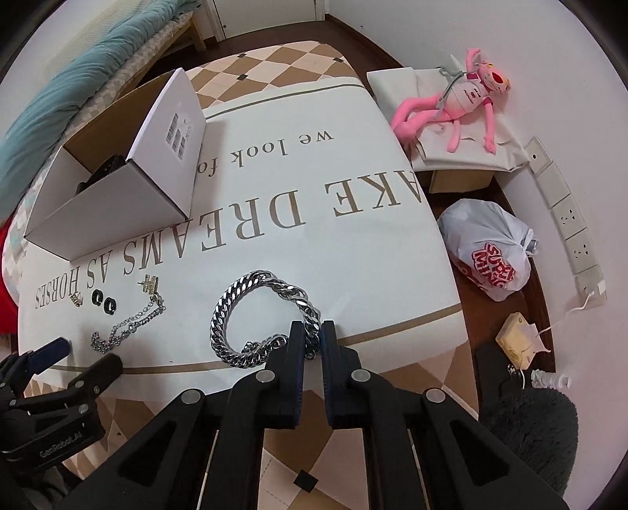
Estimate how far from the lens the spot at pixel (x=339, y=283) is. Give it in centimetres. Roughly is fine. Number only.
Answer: 14
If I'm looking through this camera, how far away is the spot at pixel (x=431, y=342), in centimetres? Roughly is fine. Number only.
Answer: 12
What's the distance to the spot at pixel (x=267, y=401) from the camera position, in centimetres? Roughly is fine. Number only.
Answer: 7
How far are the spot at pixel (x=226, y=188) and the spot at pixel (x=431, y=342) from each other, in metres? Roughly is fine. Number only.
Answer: 0.17
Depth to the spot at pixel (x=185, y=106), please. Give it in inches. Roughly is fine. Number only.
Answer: 6
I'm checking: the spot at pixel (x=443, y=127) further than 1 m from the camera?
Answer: no
